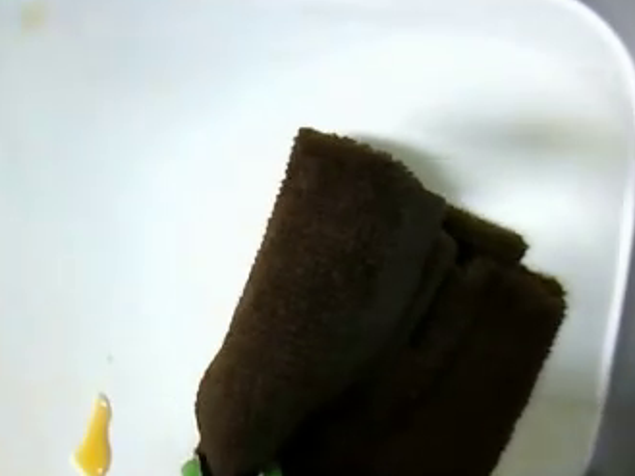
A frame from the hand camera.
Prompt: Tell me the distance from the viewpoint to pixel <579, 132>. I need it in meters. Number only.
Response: 0.160

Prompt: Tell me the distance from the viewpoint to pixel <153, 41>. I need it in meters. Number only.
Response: 0.182

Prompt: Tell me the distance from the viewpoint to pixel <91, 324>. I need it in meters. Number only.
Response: 0.190

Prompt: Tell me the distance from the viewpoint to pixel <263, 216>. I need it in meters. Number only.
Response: 0.178

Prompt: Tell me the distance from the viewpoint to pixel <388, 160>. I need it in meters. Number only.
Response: 0.134

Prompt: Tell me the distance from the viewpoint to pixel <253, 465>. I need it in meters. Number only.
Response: 0.127

